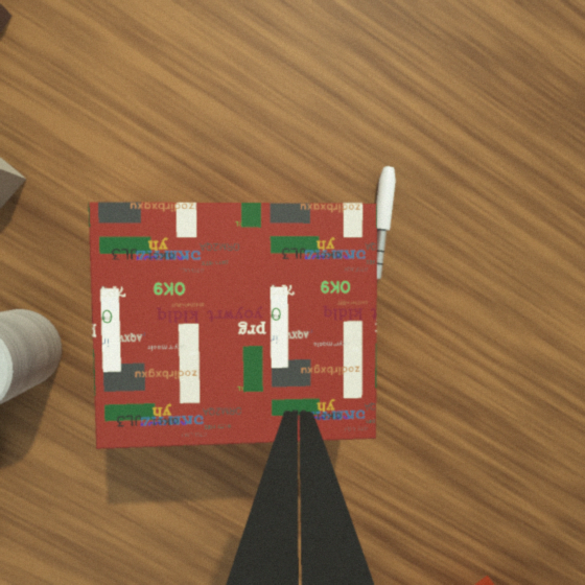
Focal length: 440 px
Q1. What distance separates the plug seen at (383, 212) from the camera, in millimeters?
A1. roughly 255 mm

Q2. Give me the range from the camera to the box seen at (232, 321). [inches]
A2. roughly 7.8 in

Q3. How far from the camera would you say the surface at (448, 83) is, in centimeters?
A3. roughly 26.3 cm

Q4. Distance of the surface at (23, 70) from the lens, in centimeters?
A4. roughly 24.4 cm

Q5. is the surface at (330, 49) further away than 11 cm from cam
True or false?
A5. true

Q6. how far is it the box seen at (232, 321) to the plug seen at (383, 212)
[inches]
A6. roughly 4.6 in

